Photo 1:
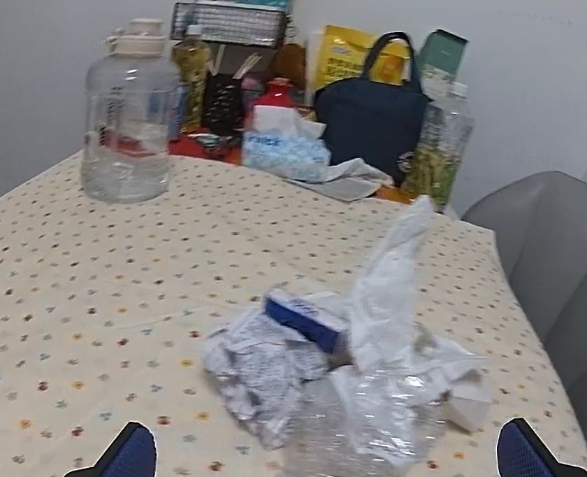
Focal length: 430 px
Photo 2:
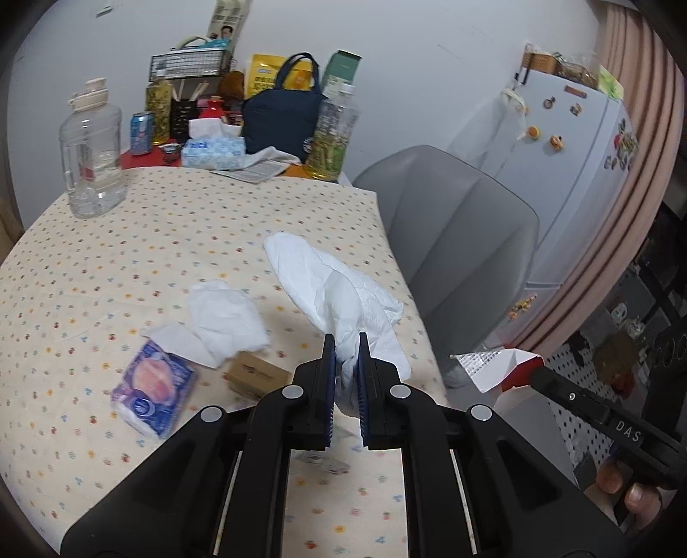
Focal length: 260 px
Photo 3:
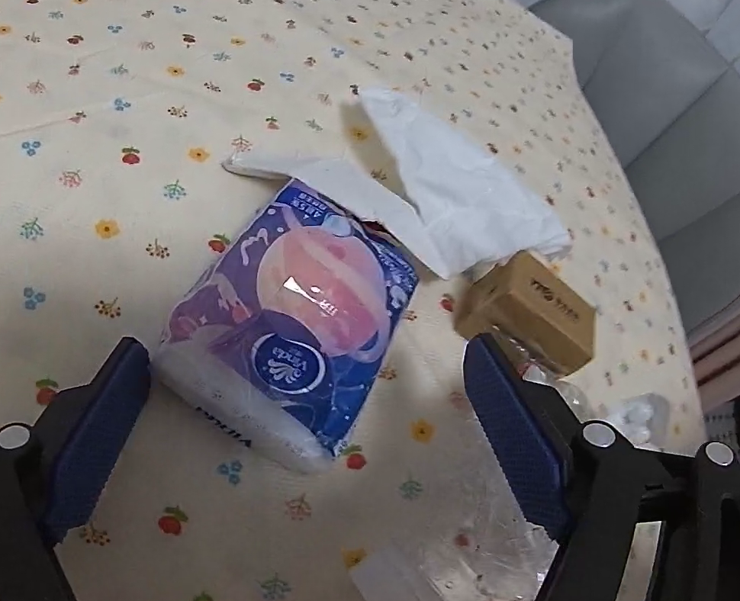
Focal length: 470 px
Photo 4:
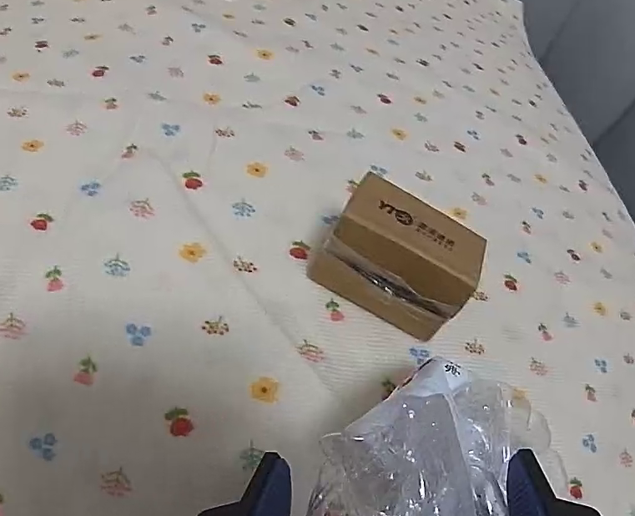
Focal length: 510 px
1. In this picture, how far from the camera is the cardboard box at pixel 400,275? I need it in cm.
15.0 cm
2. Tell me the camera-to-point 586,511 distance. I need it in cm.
7.9 cm
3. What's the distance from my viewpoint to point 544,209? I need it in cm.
24.5 cm
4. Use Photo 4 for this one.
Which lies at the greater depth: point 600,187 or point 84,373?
Point 600,187
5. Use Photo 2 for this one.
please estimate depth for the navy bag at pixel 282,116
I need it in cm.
53.0 cm
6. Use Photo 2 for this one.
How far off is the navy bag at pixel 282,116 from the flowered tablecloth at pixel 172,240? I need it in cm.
41.1 cm
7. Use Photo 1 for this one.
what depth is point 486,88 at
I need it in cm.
101.6 cm
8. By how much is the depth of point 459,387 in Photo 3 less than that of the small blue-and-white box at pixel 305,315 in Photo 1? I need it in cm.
9.1 cm
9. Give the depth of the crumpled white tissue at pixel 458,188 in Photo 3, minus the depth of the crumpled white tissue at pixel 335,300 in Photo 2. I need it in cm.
5.3 cm
